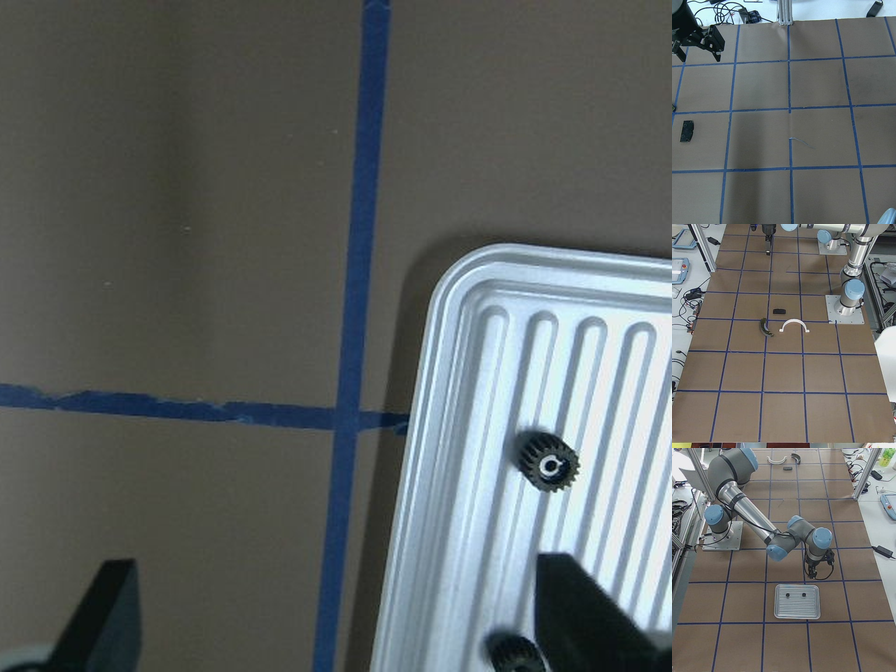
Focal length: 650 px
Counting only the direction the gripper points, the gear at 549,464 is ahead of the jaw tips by 0.112 metres.
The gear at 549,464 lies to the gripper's right.
